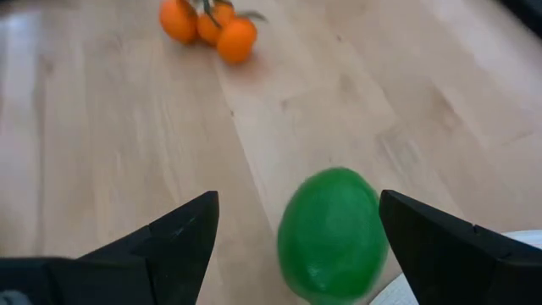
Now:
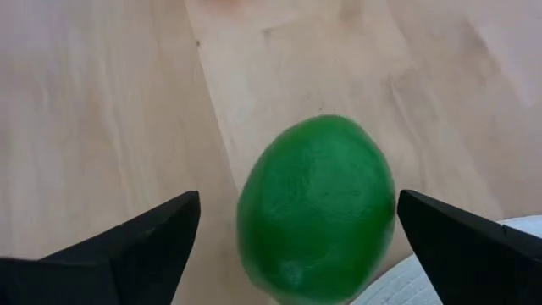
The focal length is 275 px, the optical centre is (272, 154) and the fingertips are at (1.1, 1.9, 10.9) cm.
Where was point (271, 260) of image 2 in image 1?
[304, 271]
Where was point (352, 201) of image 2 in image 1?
[357, 228]
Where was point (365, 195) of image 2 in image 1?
[366, 224]
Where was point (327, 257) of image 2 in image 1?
[344, 266]
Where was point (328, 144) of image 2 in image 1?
[337, 189]
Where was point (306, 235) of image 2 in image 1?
[328, 251]
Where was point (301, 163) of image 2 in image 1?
[321, 205]
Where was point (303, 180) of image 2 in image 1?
[324, 216]
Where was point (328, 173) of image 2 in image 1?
[340, 210]
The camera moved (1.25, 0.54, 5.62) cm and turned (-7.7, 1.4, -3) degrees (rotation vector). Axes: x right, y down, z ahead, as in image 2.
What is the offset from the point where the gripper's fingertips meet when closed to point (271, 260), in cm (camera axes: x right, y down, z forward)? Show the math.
In image 1: (304, 271)
Lens distortion: small
With the camera's turn undone = (304, 271) rotated by (7.7, -1.4, 3) degrees = (291, 231)
Parallax in y = 231 - 260 = -29 px
Pixels from centre = 231 - 154 = 77 px
Depth = (focal length · move down - pixels from centre · move ahead) / parallax = (275 · 0.54 - 77 · 5.62) / (-29) = (148.5 - 432.74) / (-29) = -284.24 / (-29) = 9.8 cm
Right of the camera = (x - centre x) · depth / focal length = (271 - 272) · 9.8 / 275 = 0.0 cm
Down from the camera = (y - centre y) · depth / focal length = (260 - 154) · 9.8 / 275 = 3.8 cm
From the fingertips = (right, down, depth) - fingertips = (0.0, 3.8, 9.8) - (1.1, 1.9, 10.9) = (-1.1, 1.9, -1.1) cm
Is that point where the fingertips would close? maybe
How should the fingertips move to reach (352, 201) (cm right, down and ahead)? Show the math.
In image 1: (357, 228)
Lens distortion: small
With the camera's turn undone = (357, 228) rotated by (7.7, -1.4, 3) degrees = (345, 193)
Parallax in y = 193 - 201 = -8 px, too small to triangulate
Depth by eye ≈ 10.5 cm
Right of the camera = (x - centre x) · depth / focal length = (352 - 272) · 10.5 / 275 = 3.1 cm
Down from the camera = (y - centre y) · depth / focal length = (201 - 154) · 10.5 / 275 = 1.8 cm
From the fingertips = (right, down, depth) - fingertips = (3.1, 1.8, 10.5) - (1.1, 1.9, 10.9) = (2.0, -0.1, -0.4) cm
Is that point where the fingertips would close? maybe
